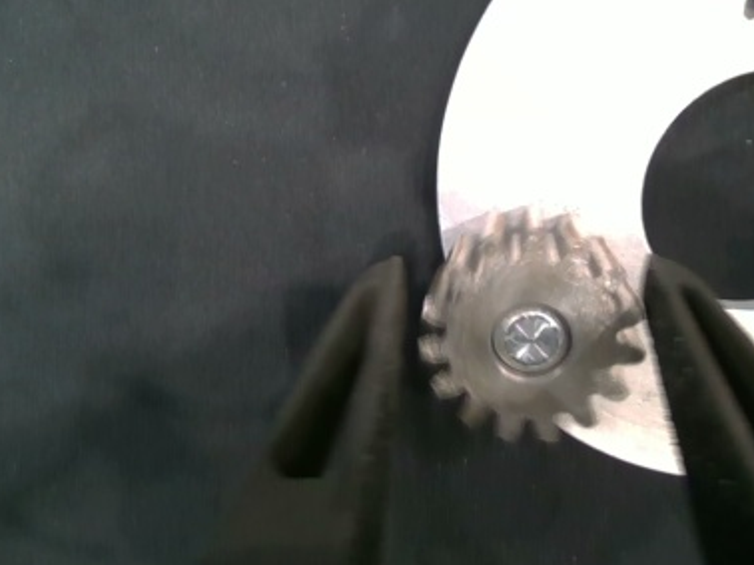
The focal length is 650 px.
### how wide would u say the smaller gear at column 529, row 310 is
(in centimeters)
Around 3.9 cm, I'd say.

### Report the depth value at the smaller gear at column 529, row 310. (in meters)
0.115 m.

